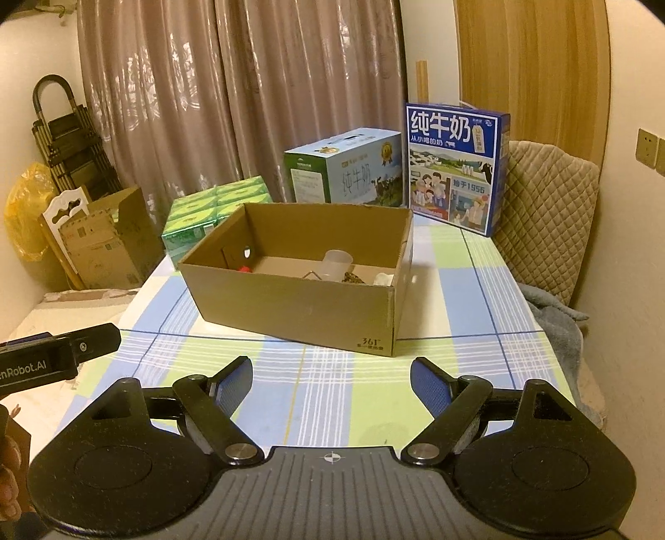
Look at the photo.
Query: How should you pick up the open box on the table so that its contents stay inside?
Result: Keep it level and upright.
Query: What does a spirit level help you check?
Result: It shows whether a surface is perfectly horizontal or vertical.
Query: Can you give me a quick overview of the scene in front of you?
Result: I'm facing a table with an open brown box holding a few small items, and several packaged cartons stand behind it. There are shiny curtains in the background, a chair on the right, and a folded black metal item leaning in the left corner. My two black gripper fingers are visible at the bottom of the view.
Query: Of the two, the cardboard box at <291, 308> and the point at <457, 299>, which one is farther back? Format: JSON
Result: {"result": "point at <457, 299>"}
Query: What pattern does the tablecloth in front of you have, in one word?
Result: Plaid
